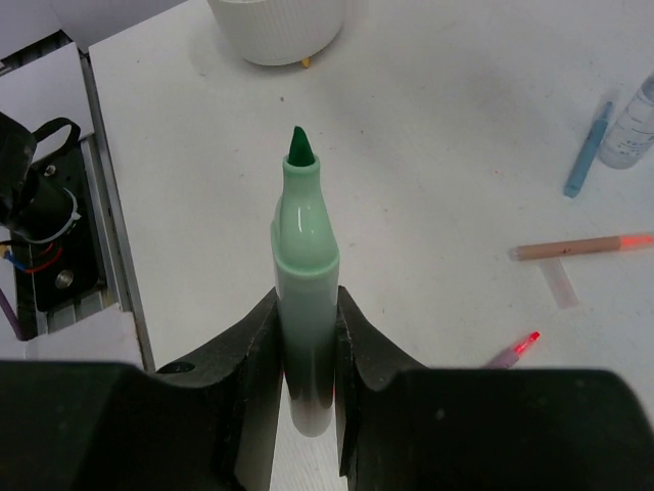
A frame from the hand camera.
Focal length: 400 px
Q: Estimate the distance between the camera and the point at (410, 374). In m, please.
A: 0.035 m
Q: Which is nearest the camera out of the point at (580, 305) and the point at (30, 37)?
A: the point at (580, 305)
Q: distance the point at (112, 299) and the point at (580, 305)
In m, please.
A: 0.412 m
